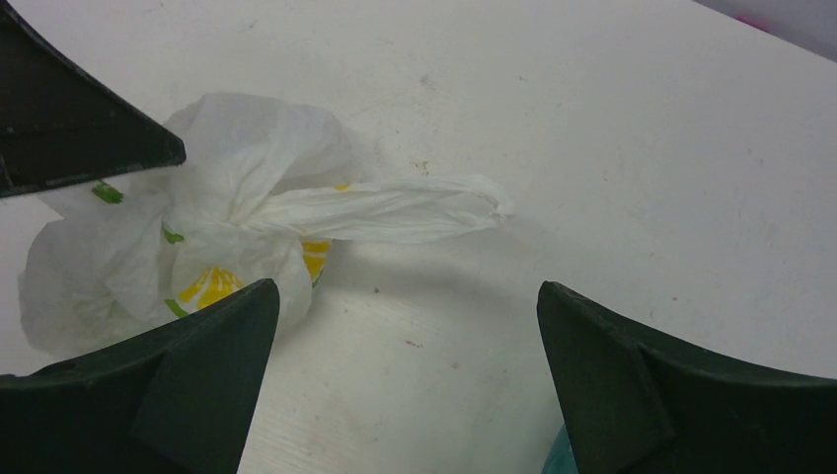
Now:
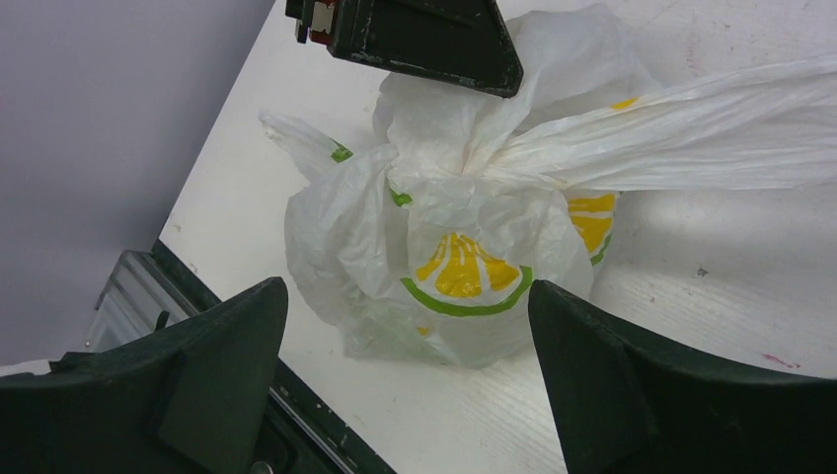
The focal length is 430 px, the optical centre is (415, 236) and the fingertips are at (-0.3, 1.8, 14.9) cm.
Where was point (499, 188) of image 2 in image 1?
[257, 236]
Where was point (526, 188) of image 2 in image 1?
[276, 234]
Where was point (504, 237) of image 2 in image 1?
[256, 272]
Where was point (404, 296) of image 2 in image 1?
[167, 315]
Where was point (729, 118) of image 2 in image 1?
[395, 203]
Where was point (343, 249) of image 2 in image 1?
[112, 277]
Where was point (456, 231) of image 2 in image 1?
[219, 266]
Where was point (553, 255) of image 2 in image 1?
[289, 284]
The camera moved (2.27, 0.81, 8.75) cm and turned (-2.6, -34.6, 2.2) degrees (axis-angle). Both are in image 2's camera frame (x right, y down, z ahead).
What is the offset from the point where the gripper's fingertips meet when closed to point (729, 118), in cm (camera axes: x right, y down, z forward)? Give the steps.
In image 1: (395, 203)
Lens distortion: too large to triangulate
Depth by eye ≈ 15.5 cm
Right of the camera ≈ 11.5 cm
Down from the camera ≈ -4.3 cm
Offset = (right, down, depth) - fingertips = (11.5, -4.3, 15.5) - (-0.3, 1.8, 14.9) = (11.8, -6.1, 0.6) cm
Would closing now pinch that exact spot? no
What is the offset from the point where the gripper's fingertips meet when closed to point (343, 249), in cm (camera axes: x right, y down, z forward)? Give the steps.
In image 1: (112, 277)
Lens distortion: too large to triangulate
Depth by eye ≈ 21.0 cm
Right of the camera = (x - centre x) * depth / focal length = (343 - 415) * 21.0 / 430 = -3.5 cm
Down from the camera = (y - centre y) * depth / focal length = (249 - 236) * 21.0 / 430 = 0.6 cm
Offset = (right, down, depth) - fingertips = (-3.5, 0.6, 21.0) - (-0.3, 1.8, 14.9) = (-3.2, -1.2, 6.1) cm
Would closing now pinch that exact spot? no
